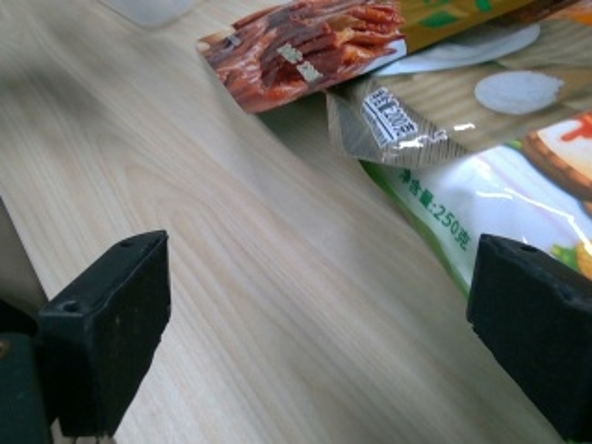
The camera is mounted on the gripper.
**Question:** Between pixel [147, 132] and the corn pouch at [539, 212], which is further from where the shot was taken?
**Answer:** That would be pixel [147, 132].

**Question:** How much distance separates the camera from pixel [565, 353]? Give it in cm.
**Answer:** Around 7.0cm.

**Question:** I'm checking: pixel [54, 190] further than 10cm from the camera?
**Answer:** yes

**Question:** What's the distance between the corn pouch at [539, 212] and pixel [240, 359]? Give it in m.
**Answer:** I'd say 0.111m.

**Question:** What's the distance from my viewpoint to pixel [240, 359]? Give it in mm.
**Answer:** Pixel [240, 359] sits about 154mm away.

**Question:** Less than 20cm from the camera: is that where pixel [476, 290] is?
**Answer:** yes

